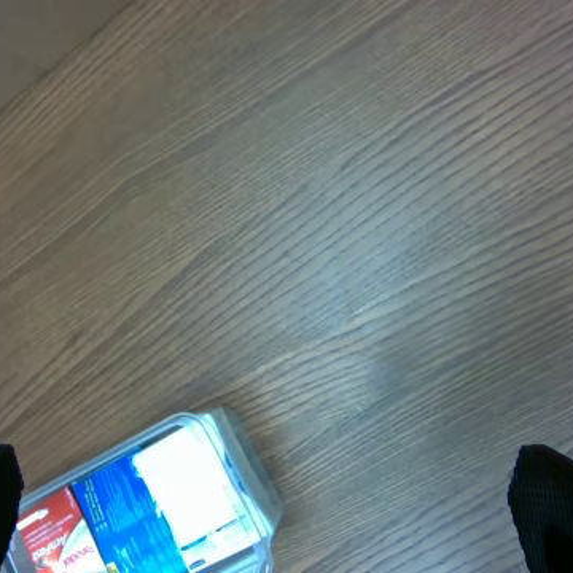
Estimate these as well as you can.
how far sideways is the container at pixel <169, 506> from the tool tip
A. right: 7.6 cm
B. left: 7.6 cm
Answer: B.
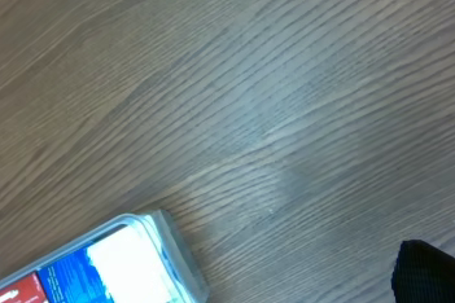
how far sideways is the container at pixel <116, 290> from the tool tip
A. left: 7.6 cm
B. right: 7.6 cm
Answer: A.
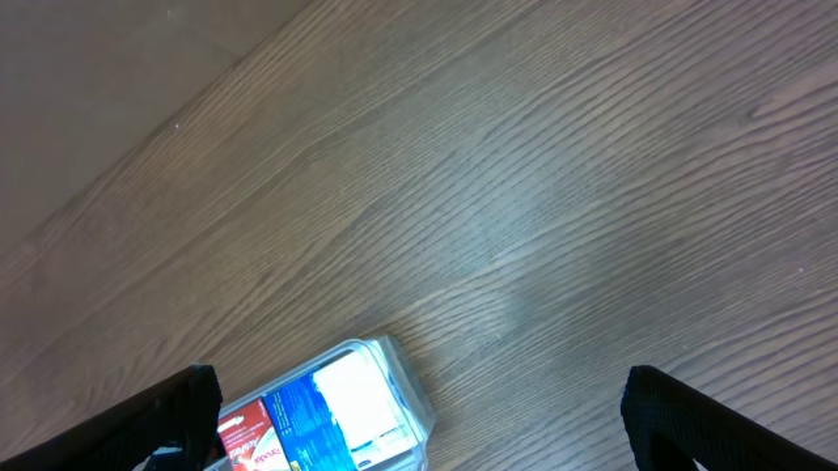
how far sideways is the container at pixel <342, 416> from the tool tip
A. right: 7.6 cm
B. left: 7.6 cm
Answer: B.
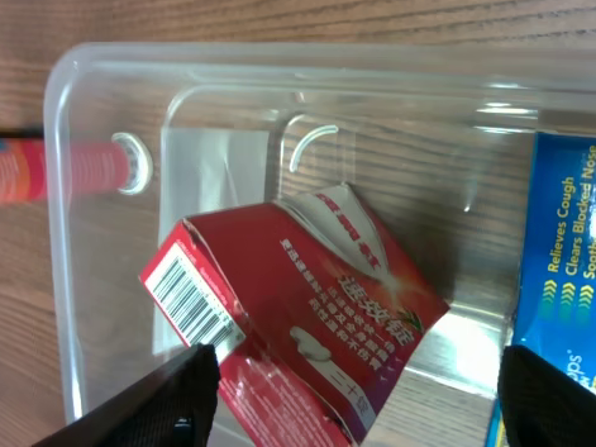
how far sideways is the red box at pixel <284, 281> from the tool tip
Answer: Left: 1.9 cm.
